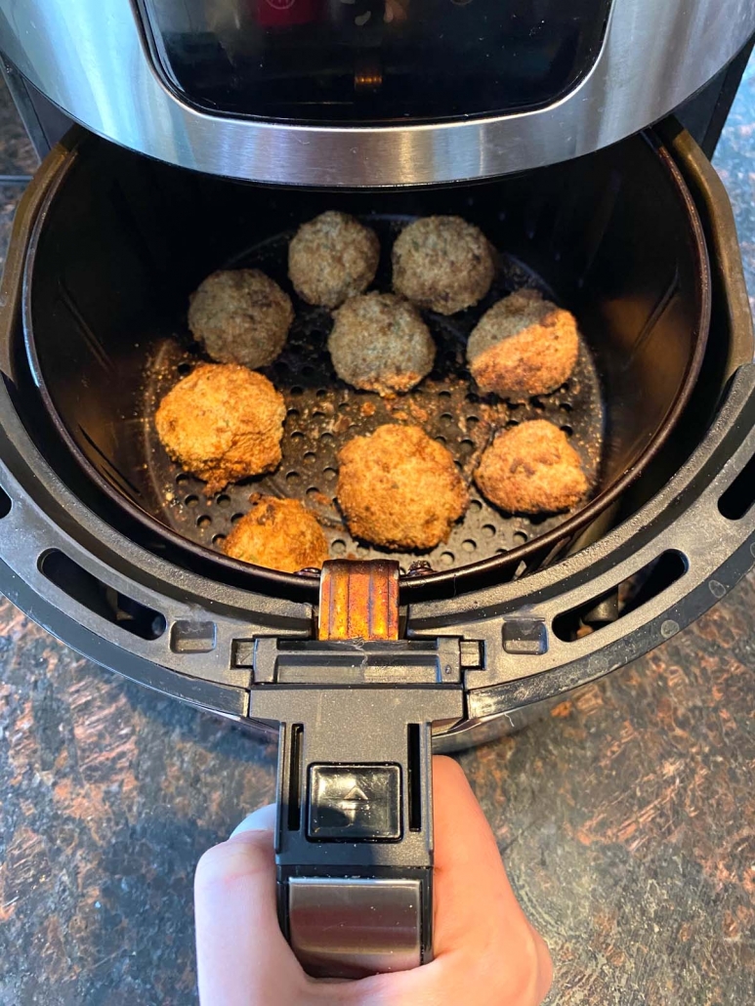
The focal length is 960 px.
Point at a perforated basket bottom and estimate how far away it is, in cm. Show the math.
Position in the image: (361, 414)
Opposite edges: (148, 431), (599, 418)
Apparent span = sqrt((599 - 148)^2 + (431 - 418)^2) = 451 px
Physical span: about 18.3 cm
Distance from the camera = focal length * physical span / apparent span = 960 * 18.3 / 451 = 39.0 cm
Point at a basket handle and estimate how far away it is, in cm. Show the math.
Position in the image: (357, 777)
Opposite edges: (355, 977), (360, 564)
Apparent span = sqrt((360 - 355)^2 + (977 - 564)^2) = 413 px
Physical span: about 10.1 cm
Distance from the camera = focal length * physical span / apparent span = 960 * 10.1 / 413 = 23.5 cm
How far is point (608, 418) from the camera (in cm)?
38.6
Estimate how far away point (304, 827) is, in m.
0.230
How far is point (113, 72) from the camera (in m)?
0.253
